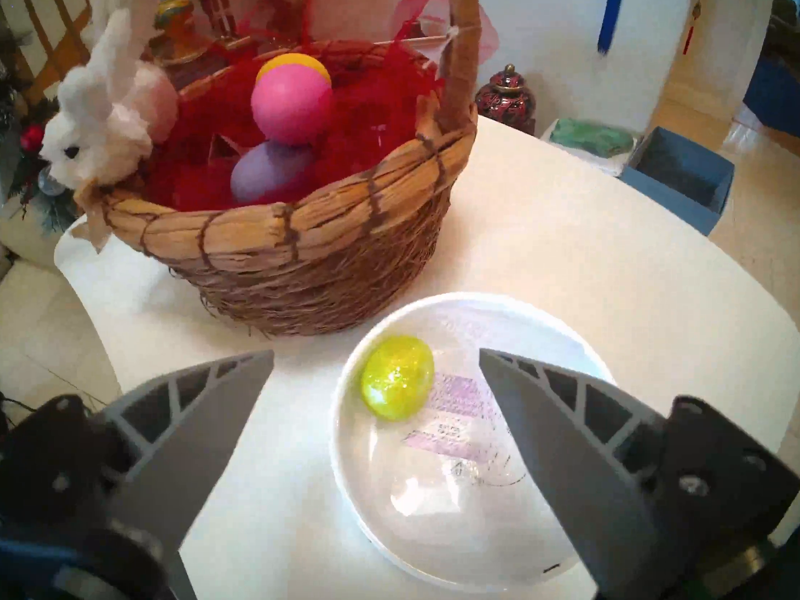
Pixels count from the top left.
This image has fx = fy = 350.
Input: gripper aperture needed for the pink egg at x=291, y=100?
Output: roughly 38 millimetres
